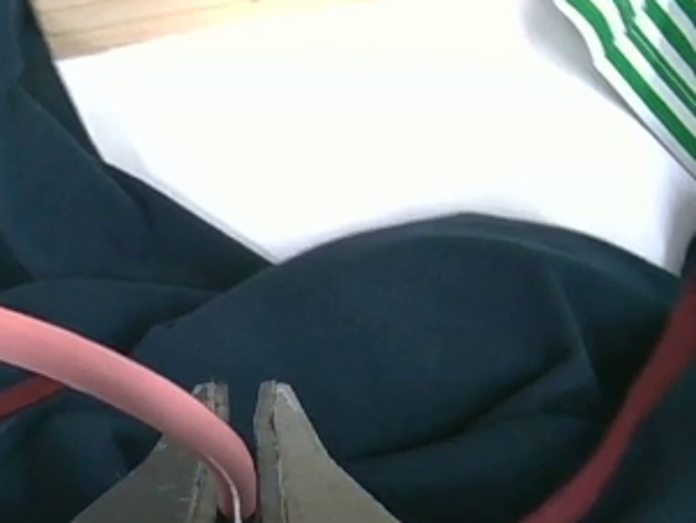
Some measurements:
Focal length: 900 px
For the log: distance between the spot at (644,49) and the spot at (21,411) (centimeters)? 24.5 cm
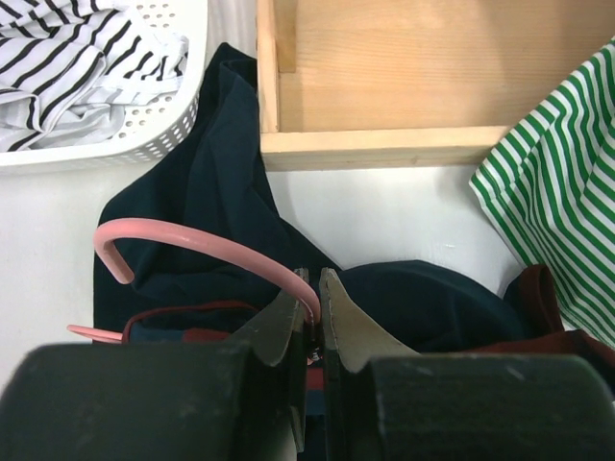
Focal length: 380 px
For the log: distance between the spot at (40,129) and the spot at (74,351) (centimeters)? 35.3 cm
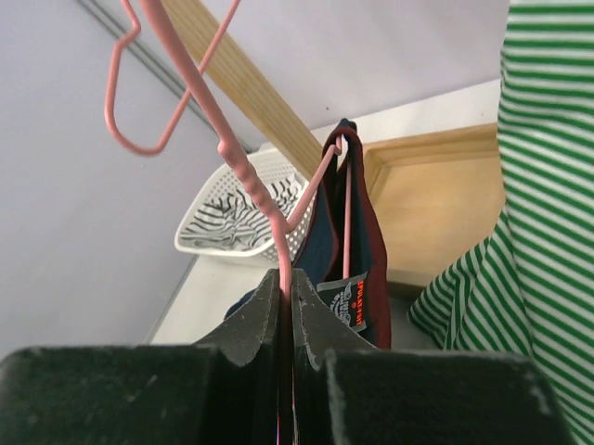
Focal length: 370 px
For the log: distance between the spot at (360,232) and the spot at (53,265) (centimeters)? 74.0 cm
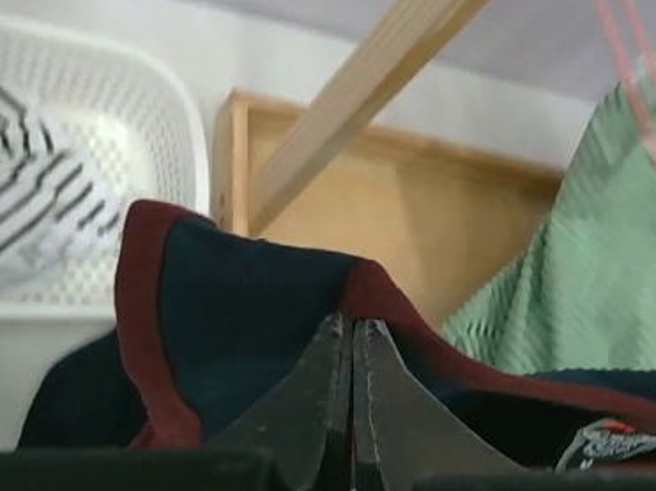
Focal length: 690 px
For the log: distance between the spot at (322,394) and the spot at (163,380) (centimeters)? 9.1 cm
